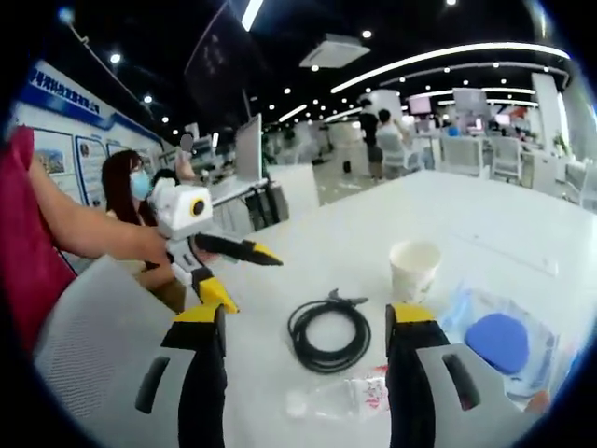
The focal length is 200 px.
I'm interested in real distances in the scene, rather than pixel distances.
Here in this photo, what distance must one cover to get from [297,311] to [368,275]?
143mm

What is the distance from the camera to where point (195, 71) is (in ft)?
2.146

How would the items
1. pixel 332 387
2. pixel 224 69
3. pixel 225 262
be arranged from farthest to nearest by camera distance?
pixel 224 69 > pixel 225 262 > pixel 332 387

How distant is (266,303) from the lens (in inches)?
12.37

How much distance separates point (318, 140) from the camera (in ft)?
16.108

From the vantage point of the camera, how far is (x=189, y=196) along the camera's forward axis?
0.712 ft

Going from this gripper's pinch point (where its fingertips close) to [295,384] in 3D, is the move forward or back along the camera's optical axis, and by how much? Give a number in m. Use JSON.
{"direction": "forward", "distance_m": 0.042}

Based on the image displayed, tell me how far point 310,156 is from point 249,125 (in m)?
4.570

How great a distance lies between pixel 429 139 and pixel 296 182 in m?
2.577

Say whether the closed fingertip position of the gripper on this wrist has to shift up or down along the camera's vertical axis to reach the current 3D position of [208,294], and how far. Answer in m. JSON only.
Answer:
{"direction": "down", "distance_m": 0.020}

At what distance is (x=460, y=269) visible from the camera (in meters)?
0.259

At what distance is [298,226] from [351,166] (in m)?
4.700

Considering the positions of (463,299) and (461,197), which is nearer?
(463,299)

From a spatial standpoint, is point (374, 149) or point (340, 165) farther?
point (340, 165)

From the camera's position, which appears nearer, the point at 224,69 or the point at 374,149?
the point at 224,69

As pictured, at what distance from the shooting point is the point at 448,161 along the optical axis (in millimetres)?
1824

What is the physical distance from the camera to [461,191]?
0.559 metres

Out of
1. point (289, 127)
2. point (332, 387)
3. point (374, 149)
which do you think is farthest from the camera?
point (289, 127)

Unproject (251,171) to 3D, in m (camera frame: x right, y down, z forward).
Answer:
(-0.196, -0.186, 0.723)

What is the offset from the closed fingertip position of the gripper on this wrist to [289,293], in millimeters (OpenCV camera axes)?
(-34, 73, 202)

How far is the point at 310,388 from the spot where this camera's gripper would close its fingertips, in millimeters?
137

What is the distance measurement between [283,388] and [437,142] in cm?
382.3

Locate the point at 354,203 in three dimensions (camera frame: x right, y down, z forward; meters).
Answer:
(0.183, -0.057, 0.678)

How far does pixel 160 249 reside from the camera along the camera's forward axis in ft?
0.735

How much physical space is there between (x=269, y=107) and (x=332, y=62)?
243.0cm

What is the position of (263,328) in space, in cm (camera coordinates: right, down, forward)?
(-5.9, 16.3, 26.3)

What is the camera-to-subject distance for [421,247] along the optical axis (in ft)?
0.781
